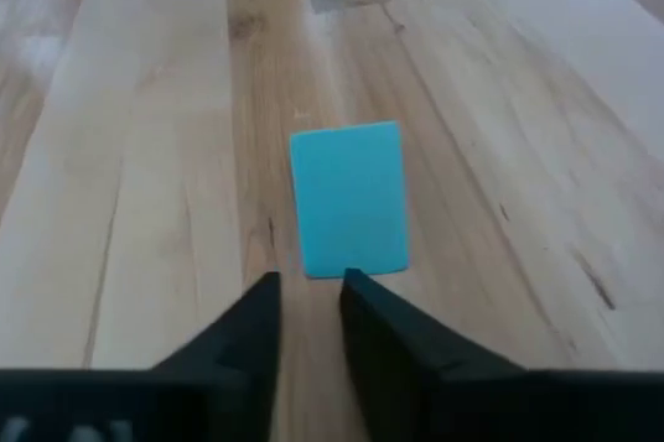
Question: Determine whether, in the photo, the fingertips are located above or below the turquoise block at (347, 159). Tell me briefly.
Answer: In the photo, the fingertips are below the turquoise block at (347, 159).

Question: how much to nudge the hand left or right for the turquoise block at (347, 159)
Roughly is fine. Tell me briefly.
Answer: About 0.01 meters right.

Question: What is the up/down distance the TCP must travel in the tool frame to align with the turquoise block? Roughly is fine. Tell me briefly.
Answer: That's 0.03 meters up, gripper frame.

